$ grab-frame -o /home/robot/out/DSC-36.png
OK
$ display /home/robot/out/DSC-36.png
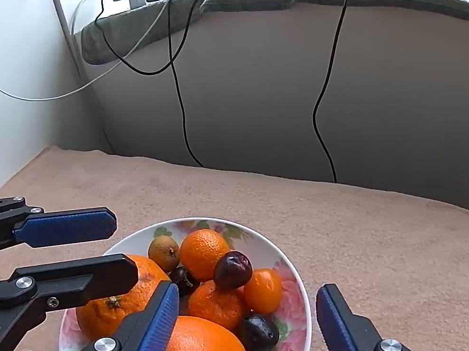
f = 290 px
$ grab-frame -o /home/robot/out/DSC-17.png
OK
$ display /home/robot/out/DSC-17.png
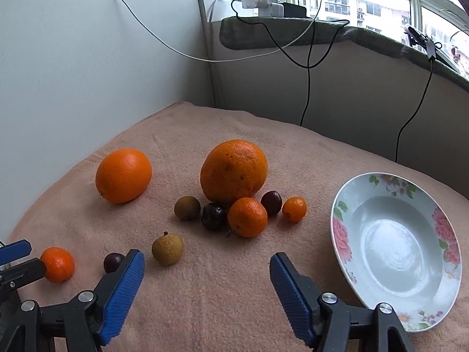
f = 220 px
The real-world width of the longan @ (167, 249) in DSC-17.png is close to 3.1 cm.
